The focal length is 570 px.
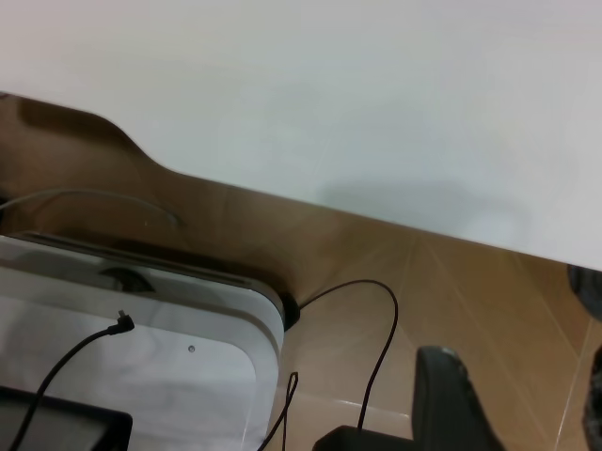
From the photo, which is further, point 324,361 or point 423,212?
point 324,361

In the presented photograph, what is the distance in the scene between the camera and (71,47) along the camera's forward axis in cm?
38.2

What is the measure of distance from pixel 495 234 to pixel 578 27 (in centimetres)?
14.5

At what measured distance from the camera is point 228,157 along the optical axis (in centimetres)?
39.2

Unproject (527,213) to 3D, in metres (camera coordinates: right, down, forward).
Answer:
(0.159, -0.011, 0.396)

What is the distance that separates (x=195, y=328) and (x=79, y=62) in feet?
1.18

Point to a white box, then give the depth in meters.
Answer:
(160, 349), 0.656 meters

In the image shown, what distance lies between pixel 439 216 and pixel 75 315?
450 millimetres

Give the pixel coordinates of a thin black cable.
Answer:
[392, 331]

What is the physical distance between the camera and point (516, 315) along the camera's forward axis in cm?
115.2

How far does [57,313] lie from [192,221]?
18.60 inches

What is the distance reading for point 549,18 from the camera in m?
0.38

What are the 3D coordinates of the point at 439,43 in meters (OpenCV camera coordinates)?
(0.095, -0.123, 0.380)

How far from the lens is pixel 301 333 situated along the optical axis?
44.93 inches

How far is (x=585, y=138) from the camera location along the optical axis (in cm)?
38.7

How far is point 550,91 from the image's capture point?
1.259ft

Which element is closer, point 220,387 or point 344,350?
point 220,387

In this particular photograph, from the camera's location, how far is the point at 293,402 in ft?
3.79

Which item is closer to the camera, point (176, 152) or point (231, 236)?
point (176, 152)
